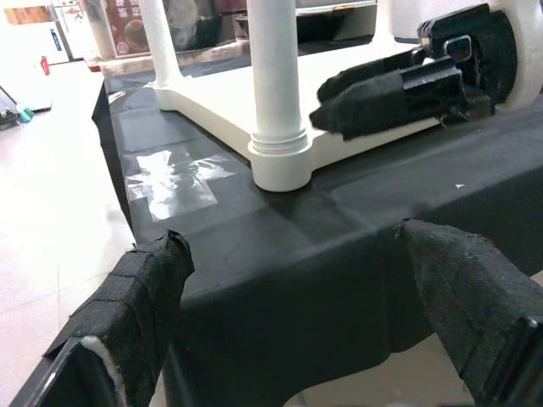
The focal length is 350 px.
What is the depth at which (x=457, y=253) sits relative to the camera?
0.253 ft

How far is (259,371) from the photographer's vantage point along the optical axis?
0.654 ft

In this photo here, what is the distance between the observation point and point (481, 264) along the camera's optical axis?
0.233 feet

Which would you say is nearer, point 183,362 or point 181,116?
point 183,362

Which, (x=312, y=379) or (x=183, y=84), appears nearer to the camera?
(x=312, y=379)

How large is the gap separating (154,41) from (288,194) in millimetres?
315

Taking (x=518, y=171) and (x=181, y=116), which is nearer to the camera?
(x=518, y=171)

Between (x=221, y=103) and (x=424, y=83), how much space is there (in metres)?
0.293

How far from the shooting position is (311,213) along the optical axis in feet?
0.794

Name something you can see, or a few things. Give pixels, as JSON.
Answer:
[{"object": "clear plastic bag", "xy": [170, 183]}]

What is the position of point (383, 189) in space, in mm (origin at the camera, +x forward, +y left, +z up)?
(262, -83, 10)

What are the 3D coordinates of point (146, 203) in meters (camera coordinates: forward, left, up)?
(0.273, 0.101, -0.001)

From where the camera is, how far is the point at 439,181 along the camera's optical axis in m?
0.267

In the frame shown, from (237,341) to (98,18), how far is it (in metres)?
1.183

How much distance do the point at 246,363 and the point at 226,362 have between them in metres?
0.012

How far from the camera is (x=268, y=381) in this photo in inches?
8.01

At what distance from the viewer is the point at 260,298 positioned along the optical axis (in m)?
0.185

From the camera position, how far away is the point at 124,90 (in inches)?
26.00
